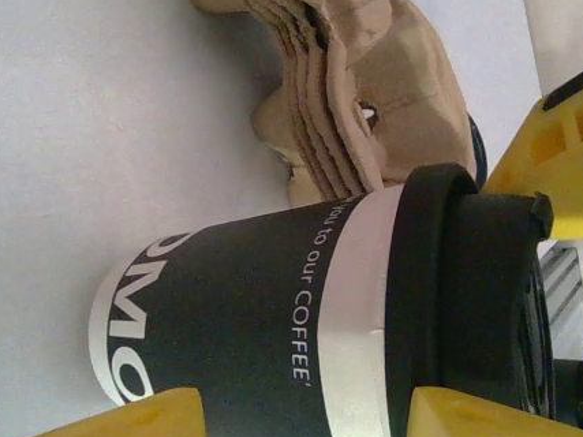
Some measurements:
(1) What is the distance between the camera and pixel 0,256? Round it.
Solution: About 17 cm.
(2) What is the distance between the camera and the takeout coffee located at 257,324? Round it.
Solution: About 12 cm.
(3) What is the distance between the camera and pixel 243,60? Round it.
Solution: About 26 cm.
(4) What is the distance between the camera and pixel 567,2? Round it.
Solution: About 63 cm.
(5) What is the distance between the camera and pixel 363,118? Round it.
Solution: About 28 cm.
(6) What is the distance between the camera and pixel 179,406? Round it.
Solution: About 8 cm.
